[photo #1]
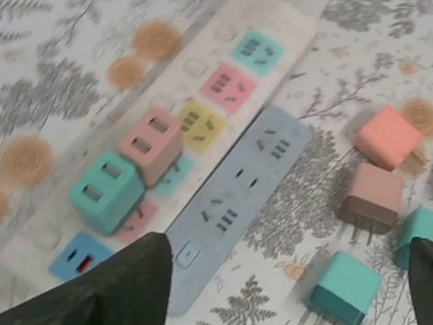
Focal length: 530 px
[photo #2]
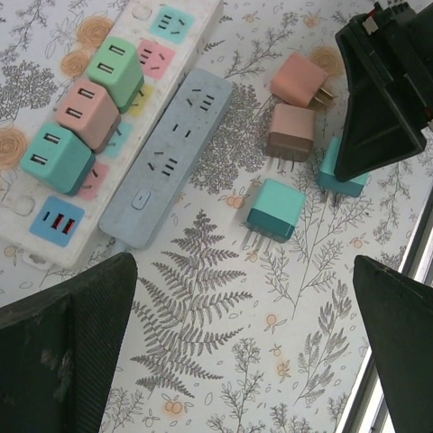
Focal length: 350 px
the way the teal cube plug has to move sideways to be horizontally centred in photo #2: right.
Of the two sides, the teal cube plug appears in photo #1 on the right.
